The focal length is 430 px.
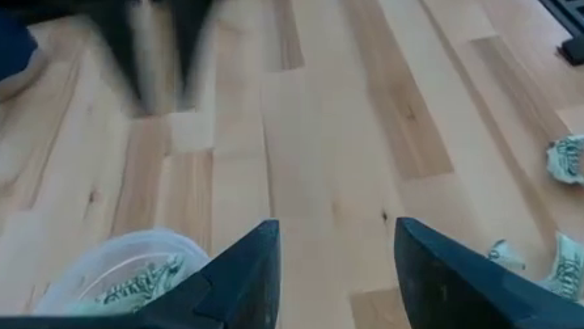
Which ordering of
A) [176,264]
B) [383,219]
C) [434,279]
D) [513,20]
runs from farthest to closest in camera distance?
[513,20] → [383,219] → [176,264] → [434,279]

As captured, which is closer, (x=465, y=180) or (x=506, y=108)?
(x=465, y=180)

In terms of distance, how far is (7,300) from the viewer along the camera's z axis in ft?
0.98

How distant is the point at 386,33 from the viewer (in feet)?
1.36

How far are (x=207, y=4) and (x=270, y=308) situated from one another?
0.558ft

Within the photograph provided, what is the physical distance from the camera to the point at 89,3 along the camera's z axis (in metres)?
0.19

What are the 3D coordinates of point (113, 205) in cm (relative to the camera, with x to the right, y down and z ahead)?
(-14.1, 3.2, 33.9)

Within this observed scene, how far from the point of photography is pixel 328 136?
1.119 feet

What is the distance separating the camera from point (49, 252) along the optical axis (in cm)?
32.2

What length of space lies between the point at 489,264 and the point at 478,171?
0.772ft

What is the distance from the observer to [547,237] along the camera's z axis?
0.25 metres

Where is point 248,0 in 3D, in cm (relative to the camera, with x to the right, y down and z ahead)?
(-5.2, -19.7, 51.0)

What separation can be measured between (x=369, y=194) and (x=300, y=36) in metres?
0.21

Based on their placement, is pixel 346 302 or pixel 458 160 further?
pixel 458 160

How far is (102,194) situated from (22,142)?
13.2cm

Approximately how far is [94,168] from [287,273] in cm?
20.5

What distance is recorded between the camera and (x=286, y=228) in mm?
294

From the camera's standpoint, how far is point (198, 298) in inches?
2.59

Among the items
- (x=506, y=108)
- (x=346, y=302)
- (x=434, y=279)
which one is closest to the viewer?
(x=434, y=279)

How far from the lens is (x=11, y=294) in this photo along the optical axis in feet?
1.00

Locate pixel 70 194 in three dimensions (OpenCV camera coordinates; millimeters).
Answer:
(-184, 25, 356)

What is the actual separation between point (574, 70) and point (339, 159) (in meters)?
0.21

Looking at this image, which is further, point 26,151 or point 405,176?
point 26,151
